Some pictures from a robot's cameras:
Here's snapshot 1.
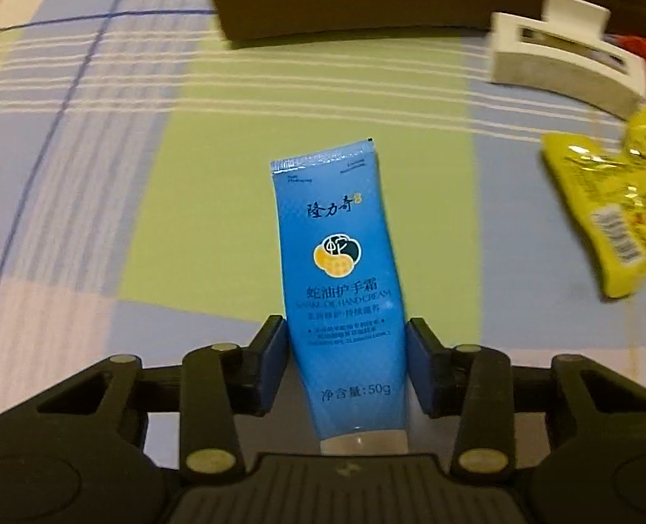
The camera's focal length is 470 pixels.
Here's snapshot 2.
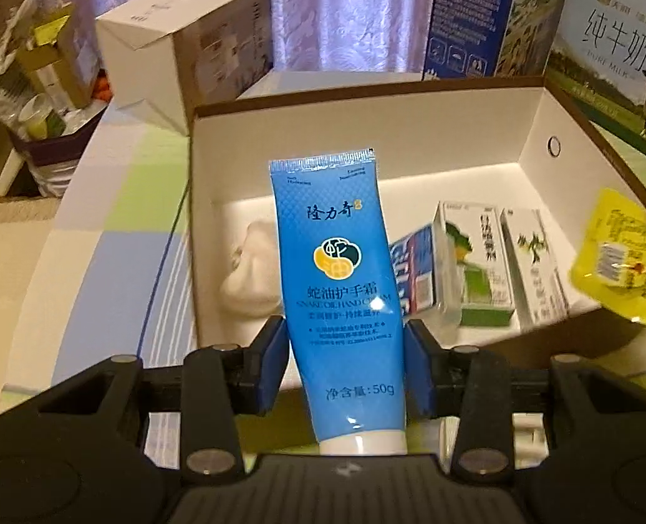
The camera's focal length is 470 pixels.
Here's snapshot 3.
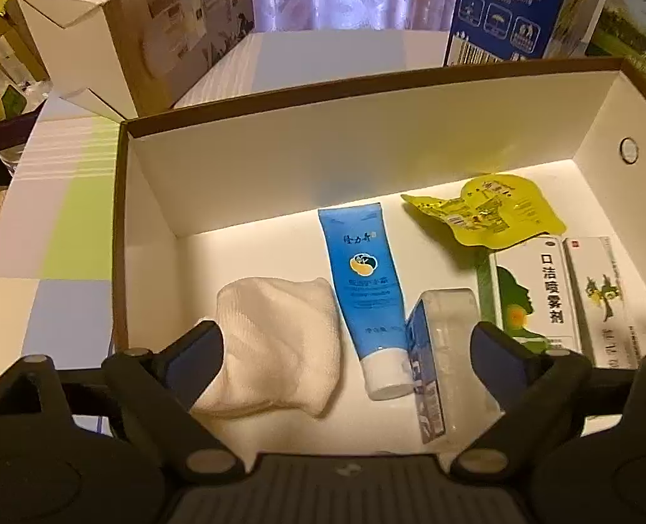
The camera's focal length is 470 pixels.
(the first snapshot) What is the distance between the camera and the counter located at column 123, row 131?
Around 21.7cm
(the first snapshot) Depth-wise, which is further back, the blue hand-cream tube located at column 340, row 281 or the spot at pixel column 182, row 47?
The spot at pixel column 182, row 47
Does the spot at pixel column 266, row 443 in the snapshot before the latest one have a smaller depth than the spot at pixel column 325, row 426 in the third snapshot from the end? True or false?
False
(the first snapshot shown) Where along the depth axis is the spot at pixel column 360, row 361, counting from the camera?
Around 15.2cm
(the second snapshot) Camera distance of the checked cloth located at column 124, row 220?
Around 44.0cm
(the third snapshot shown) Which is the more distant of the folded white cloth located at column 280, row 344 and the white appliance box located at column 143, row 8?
The white appliance box
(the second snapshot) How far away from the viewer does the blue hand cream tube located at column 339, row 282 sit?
Around 16.5cm
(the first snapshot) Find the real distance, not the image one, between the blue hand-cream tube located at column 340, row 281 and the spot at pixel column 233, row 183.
Around 7.4cm
